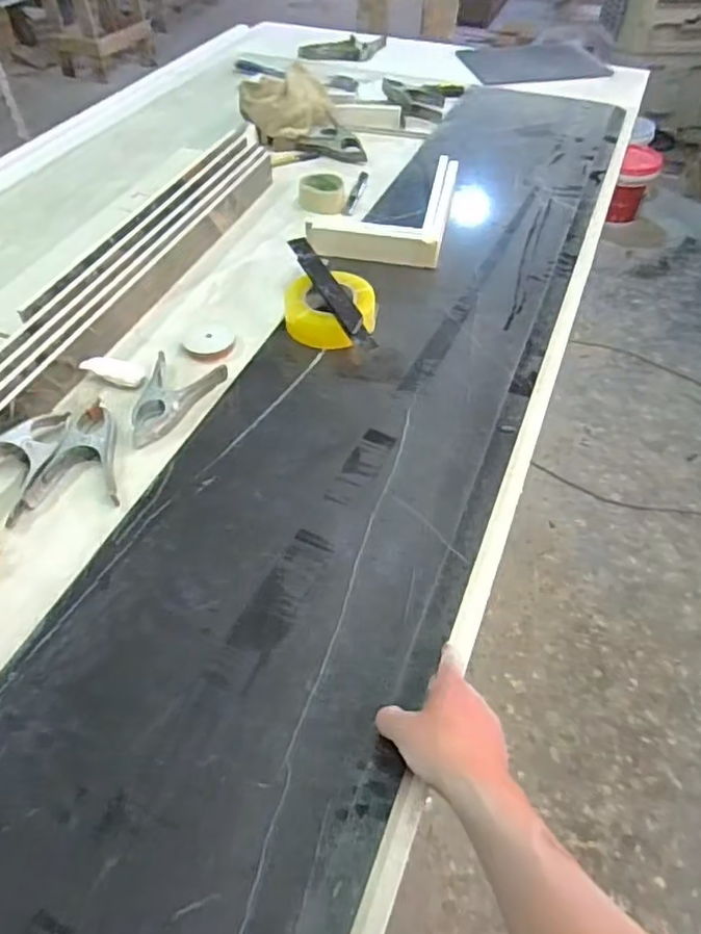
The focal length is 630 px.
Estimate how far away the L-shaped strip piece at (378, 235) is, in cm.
114.7
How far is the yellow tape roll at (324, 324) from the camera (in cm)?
95.5
